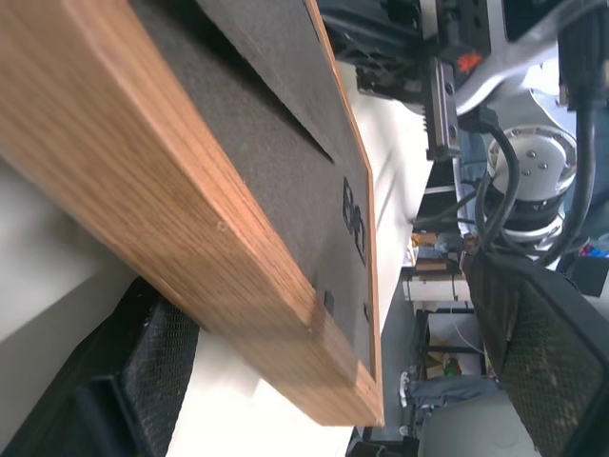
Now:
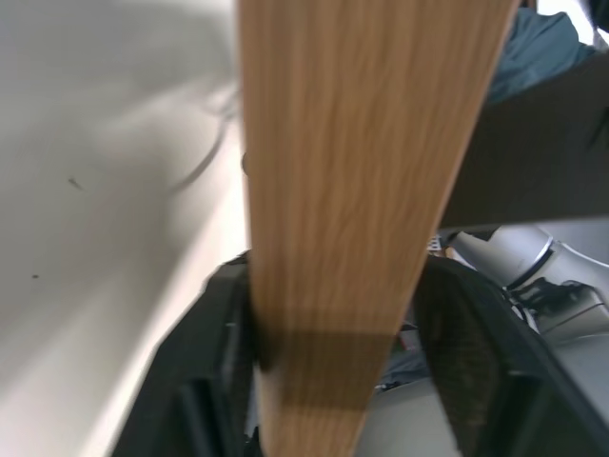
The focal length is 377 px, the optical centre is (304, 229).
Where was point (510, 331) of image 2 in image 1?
on the gripper
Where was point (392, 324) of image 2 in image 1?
moved
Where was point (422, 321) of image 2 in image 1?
on the gripper
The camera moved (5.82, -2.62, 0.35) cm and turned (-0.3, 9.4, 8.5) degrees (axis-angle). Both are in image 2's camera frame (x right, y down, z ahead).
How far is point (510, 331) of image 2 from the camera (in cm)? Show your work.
Match in image 1: it moves with the camera, so can't triangulate
Depth ≈ 6.4 cm
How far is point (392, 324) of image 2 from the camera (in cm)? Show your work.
Match in image 1: it moved, so can't triangulate
Depth ≈ 7.6 cm
